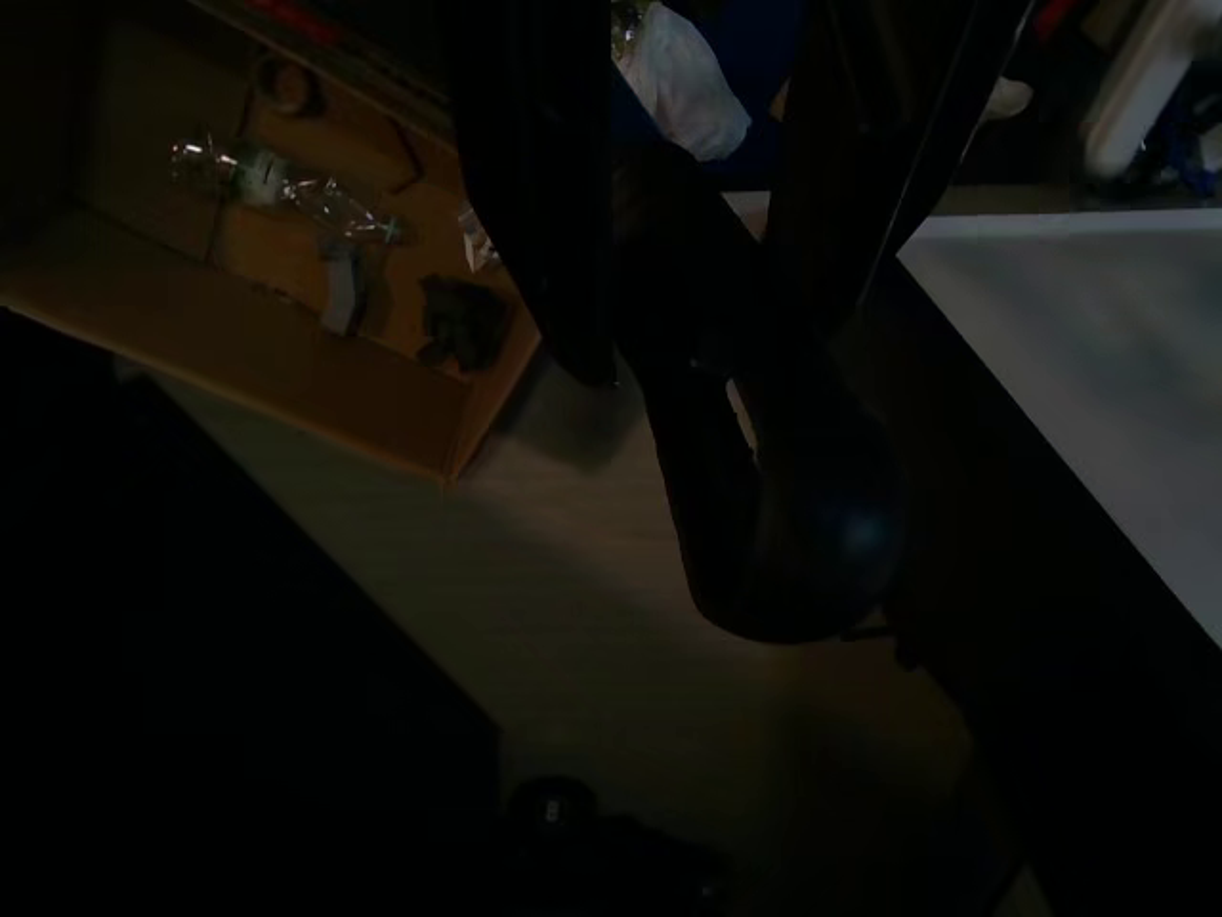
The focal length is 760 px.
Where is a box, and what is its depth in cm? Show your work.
Position in the image: (188, 285)
Opposite edges: (190, 381), (295, 121)
Size in the image = sqrt((295 - 190)^2 + (381 - 121)^2) = 280 px
Actual size: about 23.5 cm
Distance from the camera = focal length * actual size / size in the image = 760 * 23.5 / 280 = 63.8 cm
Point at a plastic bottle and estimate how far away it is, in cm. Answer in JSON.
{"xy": [243, 170], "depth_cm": 63.7}
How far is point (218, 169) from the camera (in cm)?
64.1
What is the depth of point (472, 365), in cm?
69.4
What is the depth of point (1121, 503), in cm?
39.8
